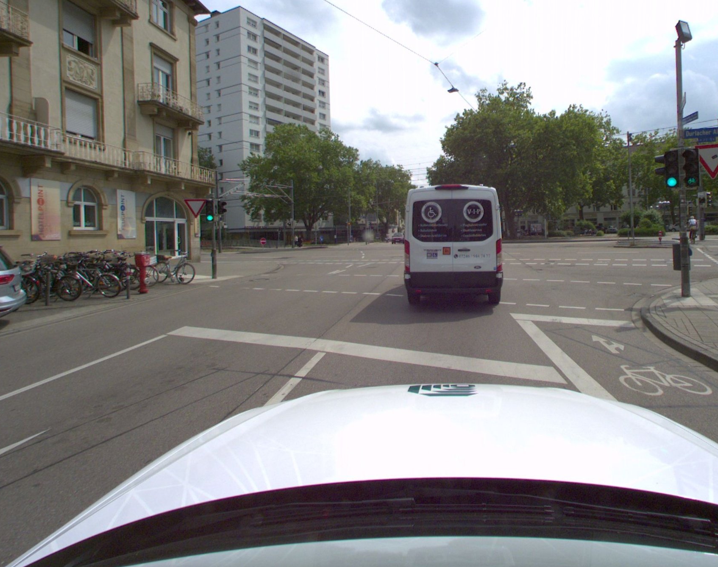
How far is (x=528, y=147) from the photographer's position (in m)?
50.7

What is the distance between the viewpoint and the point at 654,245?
767 inches

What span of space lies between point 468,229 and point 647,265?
10142mm

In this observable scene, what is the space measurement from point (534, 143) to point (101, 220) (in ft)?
133

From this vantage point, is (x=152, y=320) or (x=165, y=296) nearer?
(x=152, y=320)

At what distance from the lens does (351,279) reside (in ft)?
46.9

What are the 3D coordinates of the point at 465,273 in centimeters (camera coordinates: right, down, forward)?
(202, -18, 751)

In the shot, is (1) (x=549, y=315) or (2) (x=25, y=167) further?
(2) (x=25, y=167)

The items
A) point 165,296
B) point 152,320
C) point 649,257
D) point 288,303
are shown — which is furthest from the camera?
point 649,257

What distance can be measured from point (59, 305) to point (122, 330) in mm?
4355

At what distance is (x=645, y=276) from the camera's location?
11149 mm

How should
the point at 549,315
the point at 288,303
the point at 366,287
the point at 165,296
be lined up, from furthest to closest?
the point at 165,296
the point at 366,287
the point at 288,303
the point at 549,315

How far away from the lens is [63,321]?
402 inches

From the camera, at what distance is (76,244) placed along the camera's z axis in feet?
61.9

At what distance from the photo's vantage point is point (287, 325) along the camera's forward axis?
7669mm

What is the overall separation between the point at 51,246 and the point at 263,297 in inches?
435

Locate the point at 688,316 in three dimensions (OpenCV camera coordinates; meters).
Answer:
(5.17, 0.57, 5.73)

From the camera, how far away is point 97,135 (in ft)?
64.4

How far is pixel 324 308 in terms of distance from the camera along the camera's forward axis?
9034 mm

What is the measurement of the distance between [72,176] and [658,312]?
68.3 ft

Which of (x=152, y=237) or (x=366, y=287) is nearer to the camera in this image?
(x=366, y=287)

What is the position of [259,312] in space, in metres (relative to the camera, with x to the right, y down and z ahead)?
(-1.97, 0.55, 9.38)

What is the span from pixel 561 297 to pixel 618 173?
7485cm
